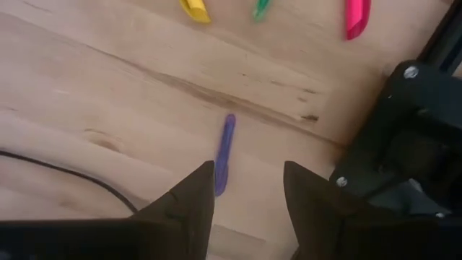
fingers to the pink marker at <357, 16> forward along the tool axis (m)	0.110
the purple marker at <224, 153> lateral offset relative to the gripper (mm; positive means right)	-15
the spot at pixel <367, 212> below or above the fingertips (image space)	below
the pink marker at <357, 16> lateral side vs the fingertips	right
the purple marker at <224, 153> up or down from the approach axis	down
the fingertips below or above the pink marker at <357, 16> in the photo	below
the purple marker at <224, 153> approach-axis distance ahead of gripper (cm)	11.6
